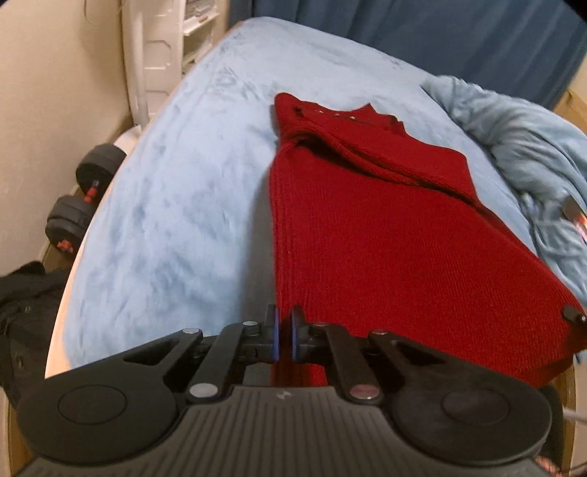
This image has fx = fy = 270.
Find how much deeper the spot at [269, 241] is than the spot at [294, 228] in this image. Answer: 71 mm
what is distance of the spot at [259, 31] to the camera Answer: 863 mm
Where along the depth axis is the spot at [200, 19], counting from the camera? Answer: 837 mm
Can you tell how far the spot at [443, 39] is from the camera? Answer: 937 mm
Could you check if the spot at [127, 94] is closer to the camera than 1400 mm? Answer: Yes
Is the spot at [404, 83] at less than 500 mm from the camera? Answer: No
